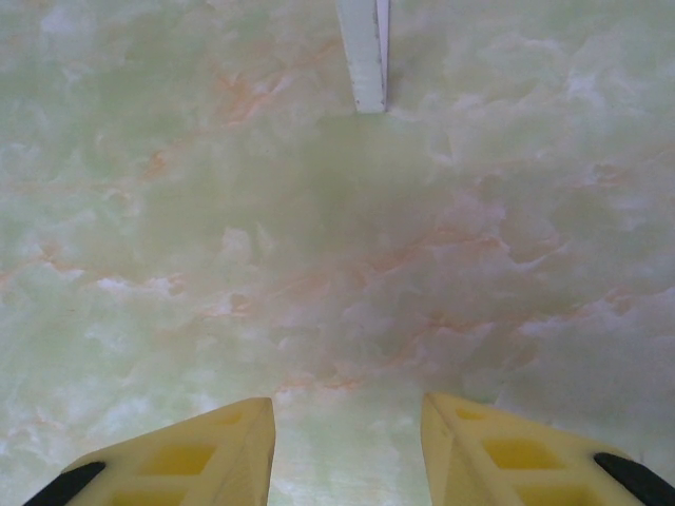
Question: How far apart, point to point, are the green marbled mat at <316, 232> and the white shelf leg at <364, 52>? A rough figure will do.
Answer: 71 mm.

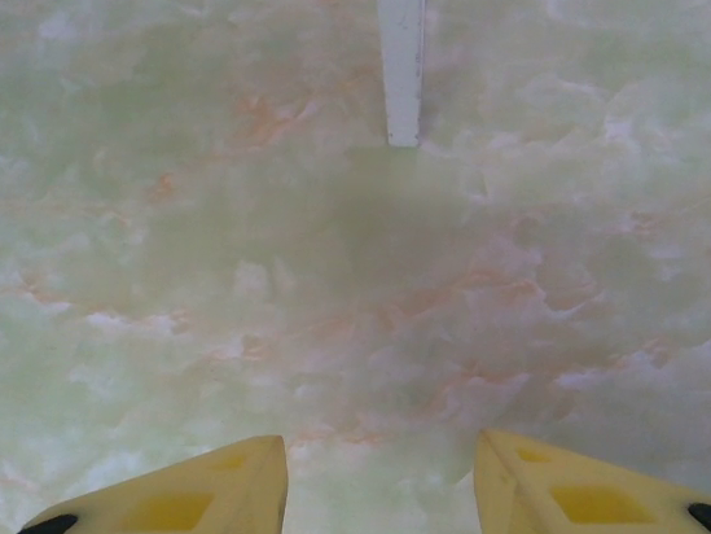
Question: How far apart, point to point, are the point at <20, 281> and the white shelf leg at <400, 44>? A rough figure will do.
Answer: 176 mm.

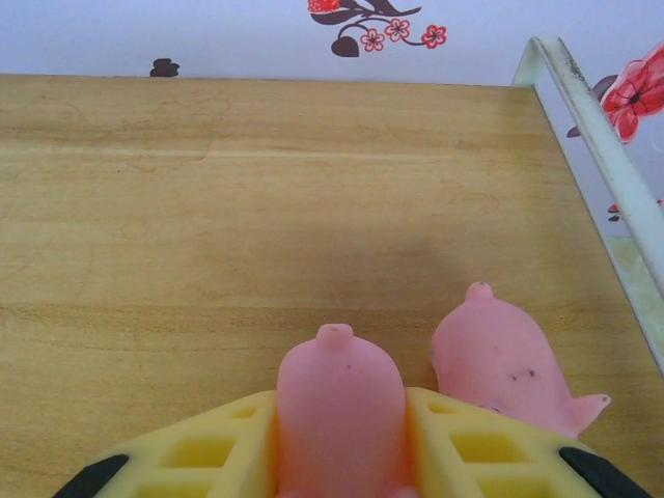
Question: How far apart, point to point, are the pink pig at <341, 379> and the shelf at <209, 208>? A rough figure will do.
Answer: 95 mm.

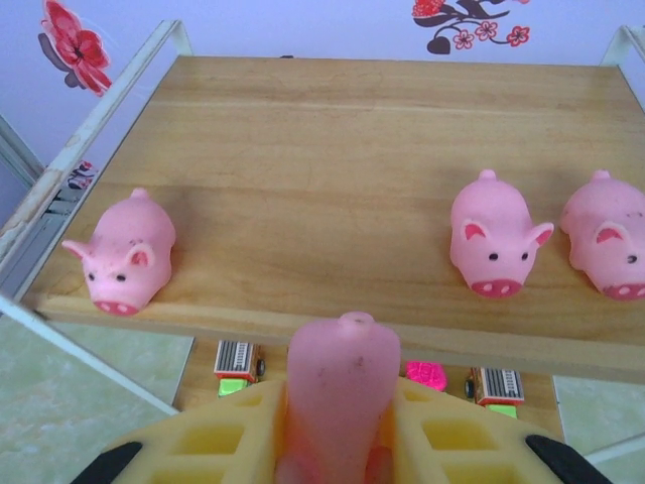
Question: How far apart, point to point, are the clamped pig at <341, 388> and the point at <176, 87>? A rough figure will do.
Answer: 239 mm.

